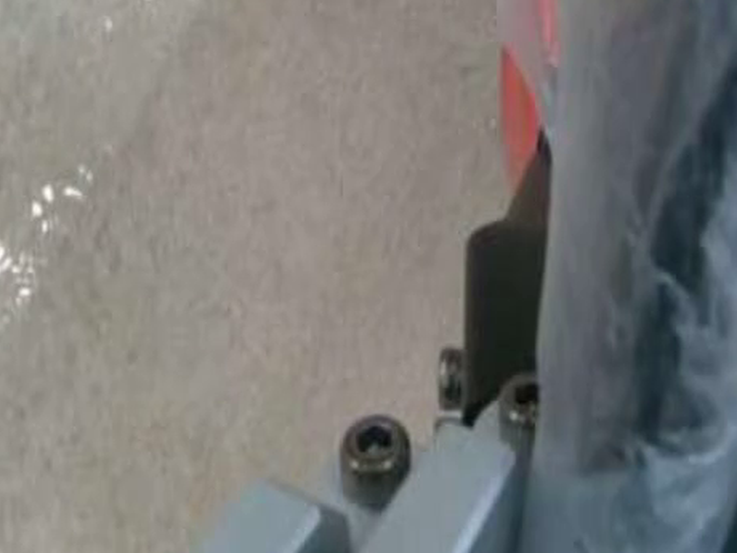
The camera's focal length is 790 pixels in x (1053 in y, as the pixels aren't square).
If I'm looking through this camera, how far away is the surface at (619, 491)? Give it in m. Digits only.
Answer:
0.076
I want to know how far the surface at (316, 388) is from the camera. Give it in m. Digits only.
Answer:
0.430
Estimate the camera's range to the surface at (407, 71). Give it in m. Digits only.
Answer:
0.429
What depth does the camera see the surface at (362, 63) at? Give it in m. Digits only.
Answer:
0.432
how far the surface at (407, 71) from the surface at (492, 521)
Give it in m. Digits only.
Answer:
0.361
